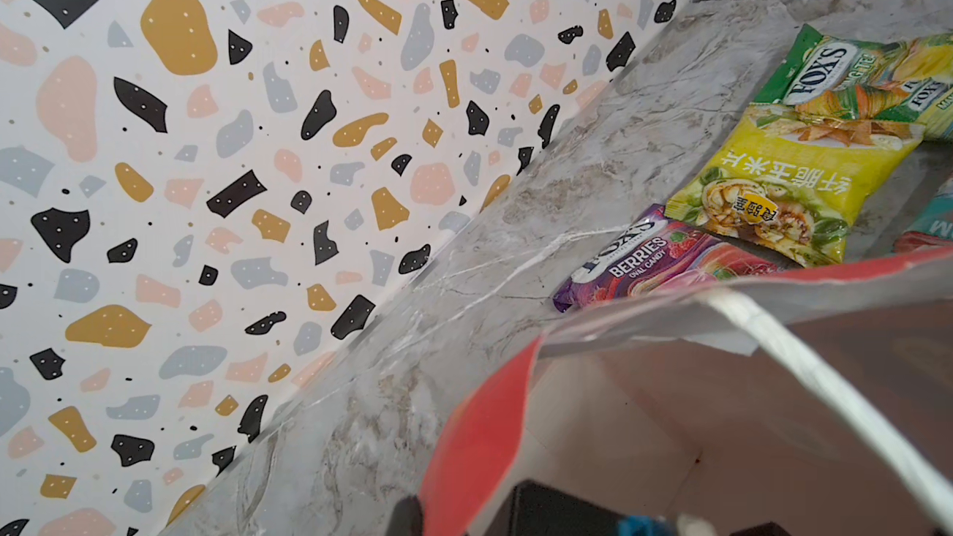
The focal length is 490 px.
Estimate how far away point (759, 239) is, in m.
0.381
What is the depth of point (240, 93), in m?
0.449
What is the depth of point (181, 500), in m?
0.536
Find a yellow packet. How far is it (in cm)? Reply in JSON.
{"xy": [781, 190], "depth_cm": 38.2}
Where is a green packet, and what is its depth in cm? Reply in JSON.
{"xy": [937, 80], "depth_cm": 37.7}
